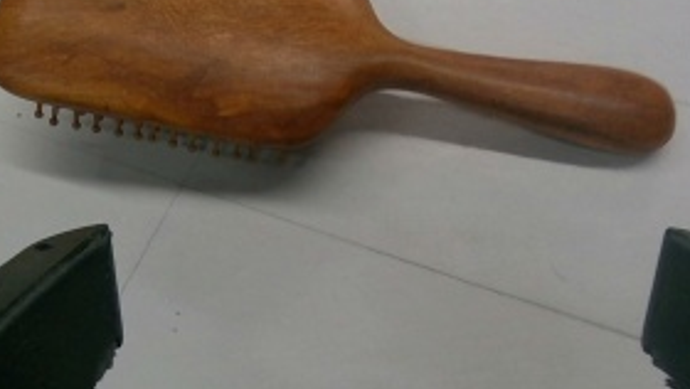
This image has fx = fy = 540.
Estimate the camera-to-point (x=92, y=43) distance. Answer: About 17.7 centimetres
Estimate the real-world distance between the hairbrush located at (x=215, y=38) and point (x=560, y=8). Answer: About 14.4 centimetres
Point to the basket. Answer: Not in the image
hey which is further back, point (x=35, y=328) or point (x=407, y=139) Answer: Point (x=407, y=139)
